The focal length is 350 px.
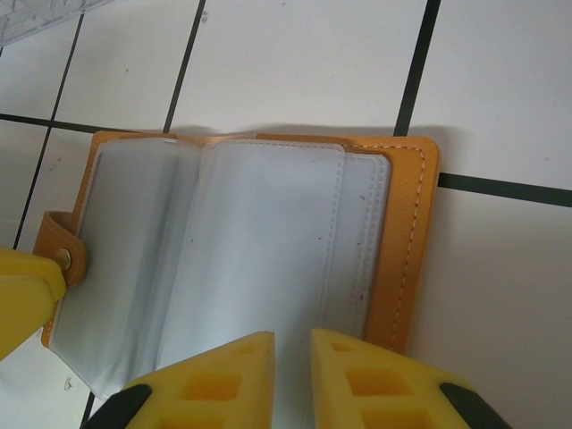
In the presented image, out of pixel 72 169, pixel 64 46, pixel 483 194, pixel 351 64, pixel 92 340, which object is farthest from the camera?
pixel 64 46

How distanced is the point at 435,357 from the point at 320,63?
96 millimetres

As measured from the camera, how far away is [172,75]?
0.507 ft

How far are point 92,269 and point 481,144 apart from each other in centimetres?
14.3

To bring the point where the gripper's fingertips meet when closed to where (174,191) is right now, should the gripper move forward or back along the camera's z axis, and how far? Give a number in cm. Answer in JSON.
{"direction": "forward", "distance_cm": 3.2}

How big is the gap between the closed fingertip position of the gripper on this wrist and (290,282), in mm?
17

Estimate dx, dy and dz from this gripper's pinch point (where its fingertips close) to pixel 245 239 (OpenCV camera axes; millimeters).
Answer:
(-14, -28, 11)

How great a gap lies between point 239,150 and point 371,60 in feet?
0.163

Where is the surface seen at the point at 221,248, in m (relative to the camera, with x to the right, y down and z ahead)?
(-0.020, 0.009, 0.108)

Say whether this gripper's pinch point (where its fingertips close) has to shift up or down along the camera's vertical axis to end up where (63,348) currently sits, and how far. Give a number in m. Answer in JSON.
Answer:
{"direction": "down", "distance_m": 0.019}

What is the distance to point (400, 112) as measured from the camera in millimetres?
102

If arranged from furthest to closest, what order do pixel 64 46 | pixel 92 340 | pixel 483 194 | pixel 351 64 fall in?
pixel 64 46 > pixel 92 340 > pixel 351 64 > pixel 483 194

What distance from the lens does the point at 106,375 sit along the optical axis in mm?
125

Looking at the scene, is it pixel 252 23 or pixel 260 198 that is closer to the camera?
pixel 260 198

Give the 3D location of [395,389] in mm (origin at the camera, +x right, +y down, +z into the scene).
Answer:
(22, 34, 69)

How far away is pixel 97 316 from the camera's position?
0.133m

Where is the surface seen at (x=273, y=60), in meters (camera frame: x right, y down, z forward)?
(-0.005, -0.058, 0.128)

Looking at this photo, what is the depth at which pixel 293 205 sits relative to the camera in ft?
0.319

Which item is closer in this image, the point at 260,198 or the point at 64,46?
the point at 260,198

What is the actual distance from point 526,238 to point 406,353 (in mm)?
41

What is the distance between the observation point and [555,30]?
8.6cm

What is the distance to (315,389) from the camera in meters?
0.086

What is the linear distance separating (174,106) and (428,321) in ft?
0.420

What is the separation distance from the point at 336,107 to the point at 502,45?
47 mm

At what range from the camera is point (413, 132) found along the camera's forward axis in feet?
0.326

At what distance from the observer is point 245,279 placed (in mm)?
102

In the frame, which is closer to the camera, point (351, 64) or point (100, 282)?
point (351, 64)
